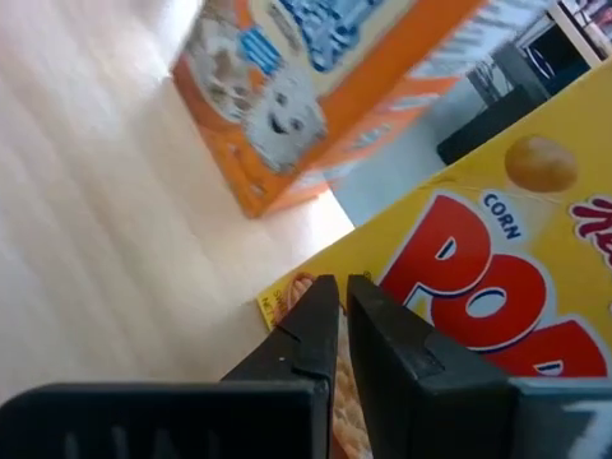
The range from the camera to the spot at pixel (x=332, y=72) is 112 millimetres.
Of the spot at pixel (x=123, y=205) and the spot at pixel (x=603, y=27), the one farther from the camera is the spot at pixel (x=603, y=27).
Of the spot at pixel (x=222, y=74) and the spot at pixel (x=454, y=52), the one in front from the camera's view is the spot at pixel (x=454, y=52).
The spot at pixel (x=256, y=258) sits 152 millimetres from the camera.
